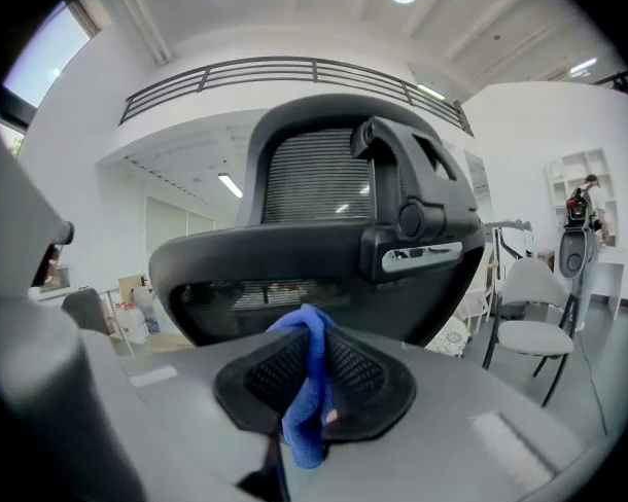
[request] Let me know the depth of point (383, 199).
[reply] Approx. 15.2 centimeters.
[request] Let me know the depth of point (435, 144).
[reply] Approx. 9.7 centimeters.
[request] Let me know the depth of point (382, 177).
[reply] Approx. 14.7 centimeters.
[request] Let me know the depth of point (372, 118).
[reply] Approx. 10.9 centimeters.
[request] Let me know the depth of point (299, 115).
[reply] Approx. 12.6 centimeters.
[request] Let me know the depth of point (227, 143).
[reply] Approx. 177.5 centimeters.
